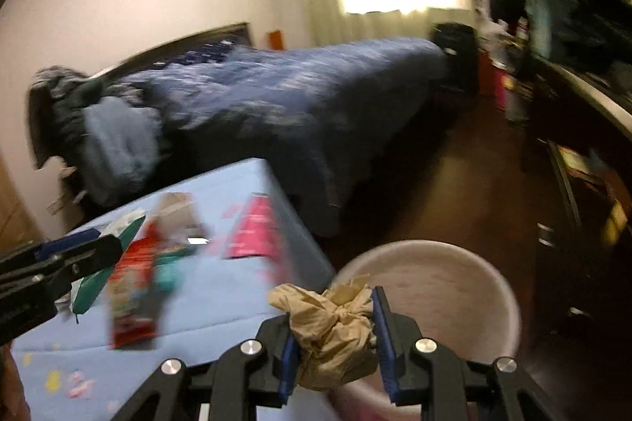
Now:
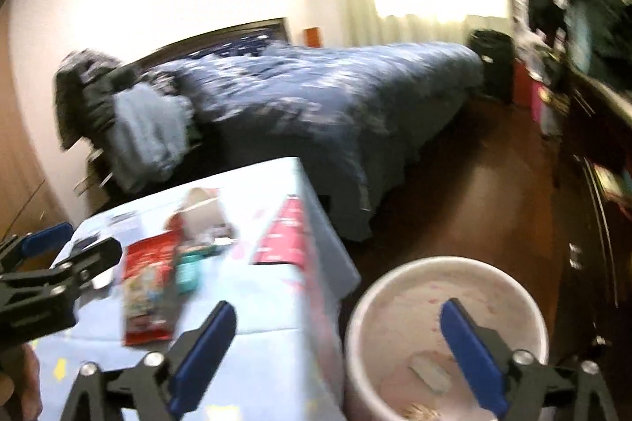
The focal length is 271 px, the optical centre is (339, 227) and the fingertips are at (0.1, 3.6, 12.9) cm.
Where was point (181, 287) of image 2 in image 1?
[159, 286]
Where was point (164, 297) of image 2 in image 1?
[148, 295]
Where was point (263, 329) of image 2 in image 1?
[241, 316]
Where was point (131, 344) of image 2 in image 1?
[118, 346]
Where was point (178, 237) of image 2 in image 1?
[155, 240]
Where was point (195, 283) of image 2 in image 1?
[172, 282]
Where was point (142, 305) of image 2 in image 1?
[127, 306]
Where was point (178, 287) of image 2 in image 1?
[157, 286]
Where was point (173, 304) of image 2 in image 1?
[154, 302]
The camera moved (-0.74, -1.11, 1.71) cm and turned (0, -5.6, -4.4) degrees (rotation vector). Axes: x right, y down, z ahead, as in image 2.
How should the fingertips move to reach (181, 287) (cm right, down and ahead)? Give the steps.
Match in image 1: (159, 286)
Lens distortion: large, but it mostly cancels out here
Without the rotation = (159, 286) rotated by (0, 5.6, 4.4) degrees = (191, 270)
Disparity in y = 270 - 287 = -17 px
Pixels from centre = 270 - 227 = 43 px
Depth = (focal length * move down - pixels from centre * move ahead) / disparity = (271 * (-1.11) - 43 * 1.71) / (-17) = (-300.81 - 73.53) / (-17) = -374.34 / (-17) = 22.0 cm
Right of the camera ~ -15.0 cm
Down from the camera ~ 5.7 cm
Offset = (right, down, depth) - fingertips = (-15.0, 5.7, 22.0) - (0.1, 3.6, 12.9) = (-15.1, 2.1, 9.1) cm
If I closed now, would that point be between the fingertips? no
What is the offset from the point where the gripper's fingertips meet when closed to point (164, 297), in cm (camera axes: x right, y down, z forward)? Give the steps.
Match in image 1: (148, 295)
Lens distortion: too large to triangulate
Estimated depth ~ 18.8 cm
Right of the camera ~ -14.8 cm
Down from the camera ~ 5.9 cm
Offset = (right, down, depth) - fingertips = (-14.8, 5.9, 18.8) - (0.1, 3.6, 12.9) = (-14.9, 2.3, 5.9) cm
If I closed now, would that point be between the fingertips? no
